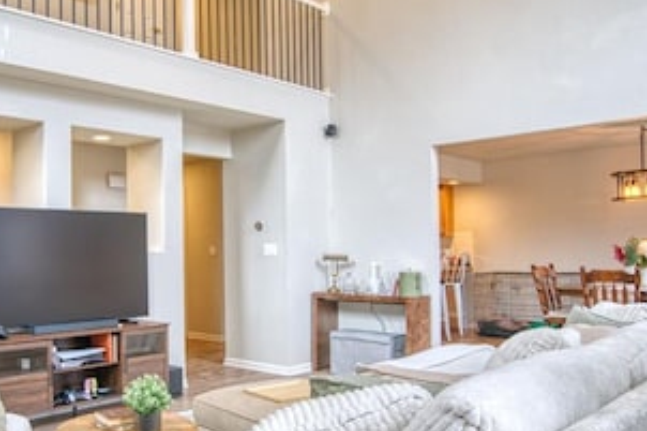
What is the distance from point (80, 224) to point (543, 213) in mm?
6360

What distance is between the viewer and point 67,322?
14.4 ft

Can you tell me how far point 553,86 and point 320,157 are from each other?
2169 mm

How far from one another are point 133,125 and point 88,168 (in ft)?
4.70

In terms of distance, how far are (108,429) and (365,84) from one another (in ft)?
15.2

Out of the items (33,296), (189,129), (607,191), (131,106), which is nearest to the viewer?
(33,296)

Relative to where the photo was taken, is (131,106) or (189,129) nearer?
(131,106)

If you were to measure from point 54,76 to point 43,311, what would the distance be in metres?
1.69

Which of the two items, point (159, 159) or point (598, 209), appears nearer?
point (159, 159)

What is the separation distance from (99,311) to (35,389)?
0.76 meters

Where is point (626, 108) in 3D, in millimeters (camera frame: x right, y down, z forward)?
(2129, -760, 5176)

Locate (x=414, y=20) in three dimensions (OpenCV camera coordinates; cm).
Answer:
(77, -177, 618)

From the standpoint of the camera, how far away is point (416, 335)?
587cm

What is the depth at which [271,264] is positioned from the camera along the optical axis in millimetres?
6281

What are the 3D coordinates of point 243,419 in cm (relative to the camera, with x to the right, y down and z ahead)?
(-27, 67, 206)

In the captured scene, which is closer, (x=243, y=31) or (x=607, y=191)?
(x=243, y=31)

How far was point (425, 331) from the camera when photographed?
19.4 ft

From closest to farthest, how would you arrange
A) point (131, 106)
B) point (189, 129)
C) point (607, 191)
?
point (131, 106)
point (189, 129)
point (607, 191)

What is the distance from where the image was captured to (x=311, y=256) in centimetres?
641

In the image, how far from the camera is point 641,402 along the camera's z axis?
1.75 m

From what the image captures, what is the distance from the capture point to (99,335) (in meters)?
4.65

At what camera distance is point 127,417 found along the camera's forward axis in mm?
2774

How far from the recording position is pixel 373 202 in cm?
639
